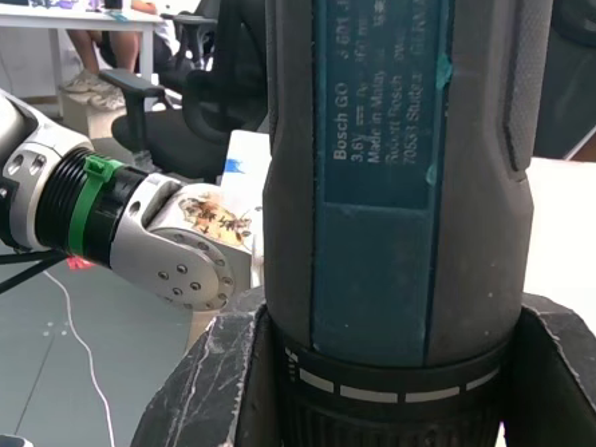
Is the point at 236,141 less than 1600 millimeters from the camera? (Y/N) Y
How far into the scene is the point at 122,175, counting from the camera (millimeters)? Roughly 282 millimeters from the viewpoint.
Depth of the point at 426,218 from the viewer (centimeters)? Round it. Estimated at 6 centimeters.
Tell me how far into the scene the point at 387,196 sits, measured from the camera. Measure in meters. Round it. I'd estimate 0.06 meters.
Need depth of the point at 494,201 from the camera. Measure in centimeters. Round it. About 6 centimeters from the camera.
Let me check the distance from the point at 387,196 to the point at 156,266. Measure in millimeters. 228 millimeters or so.
